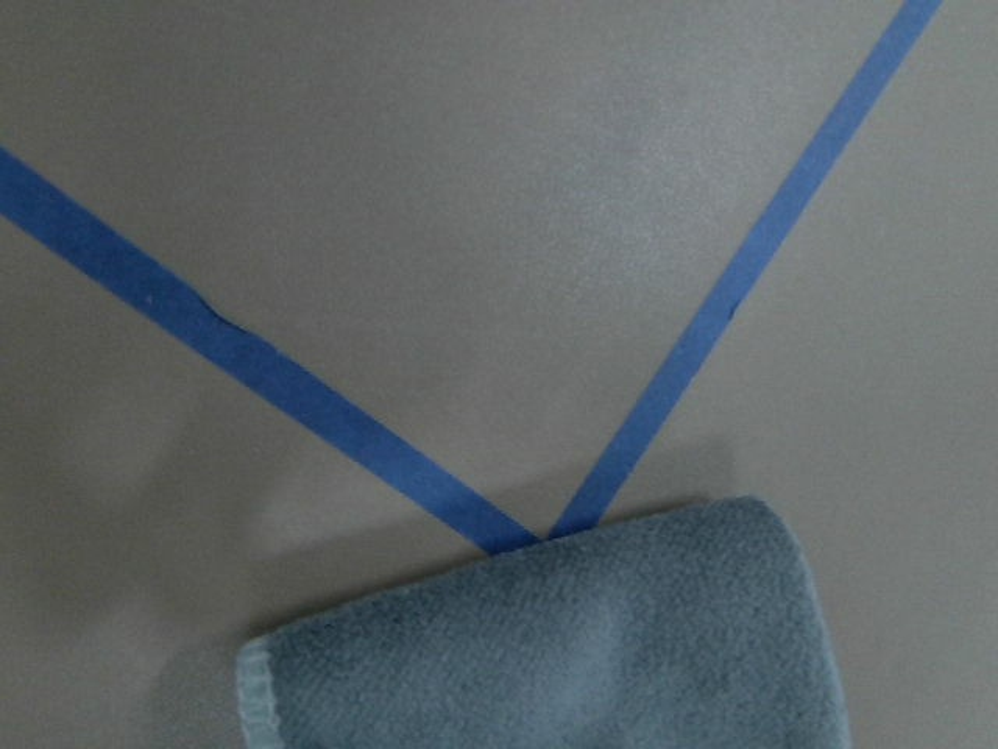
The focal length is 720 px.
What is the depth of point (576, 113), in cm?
17.2
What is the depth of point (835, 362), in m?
0.207
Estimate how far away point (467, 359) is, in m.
0.169
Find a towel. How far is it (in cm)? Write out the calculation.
Pixel: (666, 631)
Edge pixels: (293, 623), (822, 623)
Span in pixels = 822 - 293 = 529 px
Physical span ≈ 12.6 cm
Distance = focal length × physical span / span in pixels = 720 × 12.6 / 529 = 17.1 cm
